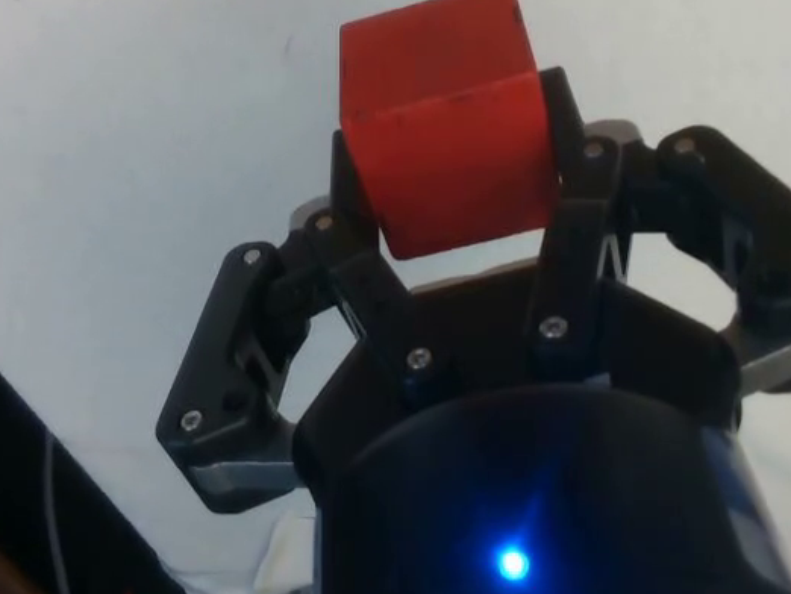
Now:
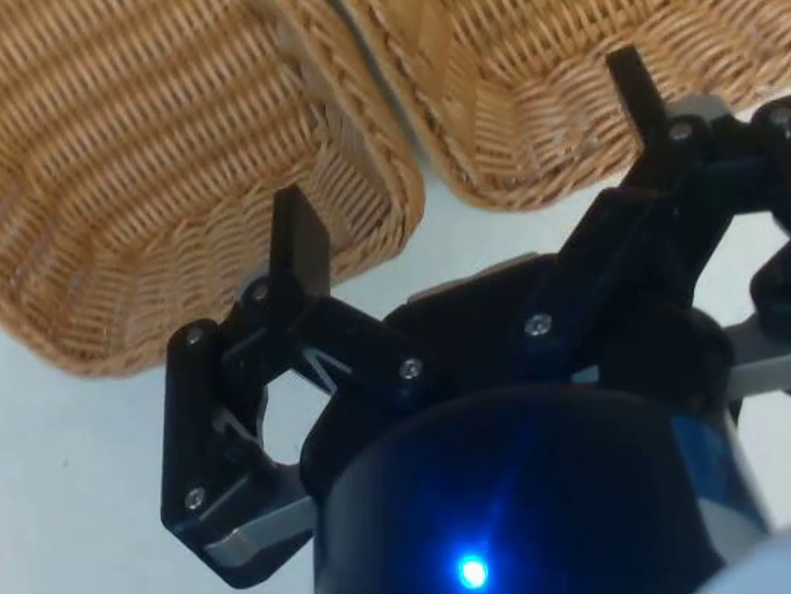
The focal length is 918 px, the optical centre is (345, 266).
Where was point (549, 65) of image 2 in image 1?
out of view
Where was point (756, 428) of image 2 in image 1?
out of view
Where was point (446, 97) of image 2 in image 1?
out of view
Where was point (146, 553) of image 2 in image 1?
[91, 151]
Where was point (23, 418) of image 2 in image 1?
out of view
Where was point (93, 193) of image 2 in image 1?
out of view
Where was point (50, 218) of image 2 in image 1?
out of view
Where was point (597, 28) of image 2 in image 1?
out of view
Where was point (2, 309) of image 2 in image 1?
out of view
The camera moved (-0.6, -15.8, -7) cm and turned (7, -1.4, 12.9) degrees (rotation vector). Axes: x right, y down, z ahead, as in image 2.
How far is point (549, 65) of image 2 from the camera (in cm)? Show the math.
Same point in image 1: out of view, so can't triangulate
Depth by eye ≈ 41.2 cm
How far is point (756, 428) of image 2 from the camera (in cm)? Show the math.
Same point in image 1: out of view, so can't triangulate
Depth by eye ≈ 56.9 cm
